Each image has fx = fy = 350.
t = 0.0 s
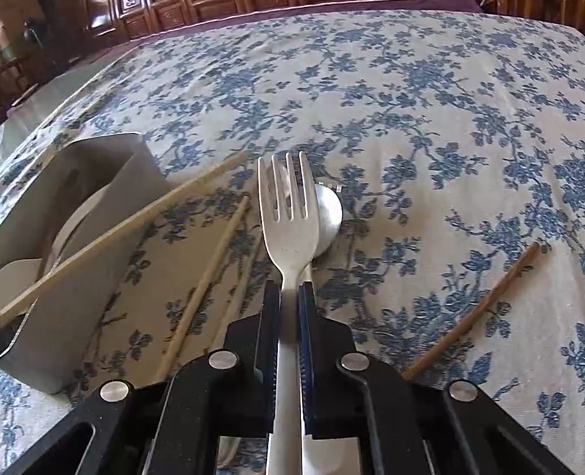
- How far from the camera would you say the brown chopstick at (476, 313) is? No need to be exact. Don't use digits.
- one hundred sixty millimetres
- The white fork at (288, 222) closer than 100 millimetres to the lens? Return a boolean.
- false
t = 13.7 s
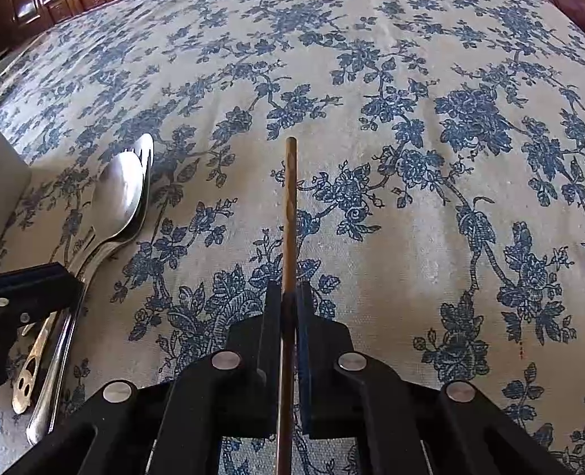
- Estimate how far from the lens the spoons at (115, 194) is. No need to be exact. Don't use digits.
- one hundred eighty millimetres
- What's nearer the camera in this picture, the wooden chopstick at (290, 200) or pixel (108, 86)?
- the wooden chopstick at (290, 200)
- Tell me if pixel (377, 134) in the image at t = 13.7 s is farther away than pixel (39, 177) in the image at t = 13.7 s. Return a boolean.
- false
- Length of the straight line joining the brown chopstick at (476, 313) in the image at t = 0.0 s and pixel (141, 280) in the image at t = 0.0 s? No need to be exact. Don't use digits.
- two hundred eleven millimetres
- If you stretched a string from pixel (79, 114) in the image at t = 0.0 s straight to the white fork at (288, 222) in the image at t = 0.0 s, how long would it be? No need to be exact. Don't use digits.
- five hundred thirty-eight millimetres
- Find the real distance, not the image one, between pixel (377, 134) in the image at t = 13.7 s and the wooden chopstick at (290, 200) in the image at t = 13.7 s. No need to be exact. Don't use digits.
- seventy-two millimetres
